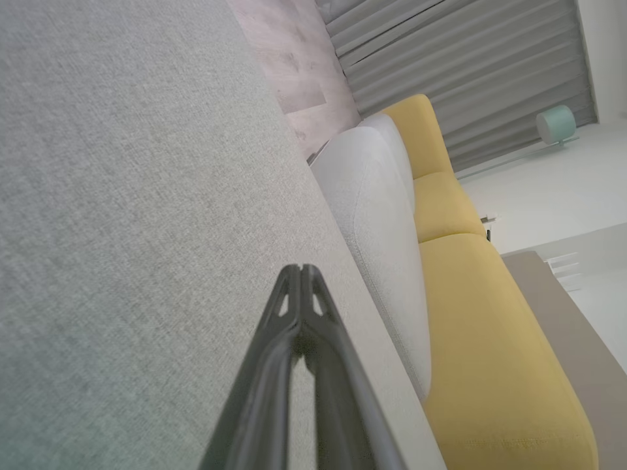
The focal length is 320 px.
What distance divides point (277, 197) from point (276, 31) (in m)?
1.791

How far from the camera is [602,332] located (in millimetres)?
1465

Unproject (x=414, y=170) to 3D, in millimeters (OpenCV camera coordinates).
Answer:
(848, -543, 2759)

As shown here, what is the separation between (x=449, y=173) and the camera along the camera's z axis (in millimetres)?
2685

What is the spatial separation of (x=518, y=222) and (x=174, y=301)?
2399 millimetres

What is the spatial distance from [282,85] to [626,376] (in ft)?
5.593

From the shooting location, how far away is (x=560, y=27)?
2.864m

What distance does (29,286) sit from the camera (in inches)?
3.69

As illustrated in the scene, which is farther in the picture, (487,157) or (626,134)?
(487,157)

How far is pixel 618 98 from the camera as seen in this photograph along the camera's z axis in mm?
2934

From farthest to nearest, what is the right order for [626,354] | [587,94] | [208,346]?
[587,94], [626,354], [208,346]

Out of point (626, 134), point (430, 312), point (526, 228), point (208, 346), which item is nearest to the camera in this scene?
point (208, 346)

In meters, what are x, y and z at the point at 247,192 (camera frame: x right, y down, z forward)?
(-0.046, -0.030, 0.222)

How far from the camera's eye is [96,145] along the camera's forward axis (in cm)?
13.1

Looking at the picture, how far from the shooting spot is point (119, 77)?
0.156m

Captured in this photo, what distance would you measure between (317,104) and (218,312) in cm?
205.0

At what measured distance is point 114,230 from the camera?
12.6 cm

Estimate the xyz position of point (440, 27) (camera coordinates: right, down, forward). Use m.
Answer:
(1.182, -1.937, 3.054)

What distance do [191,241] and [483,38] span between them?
375.9 centimetres

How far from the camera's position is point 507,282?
1.231 metres

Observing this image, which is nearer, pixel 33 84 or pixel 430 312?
pixel 33 84

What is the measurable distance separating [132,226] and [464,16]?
3.769 metres

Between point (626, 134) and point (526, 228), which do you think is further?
point (626, 134)
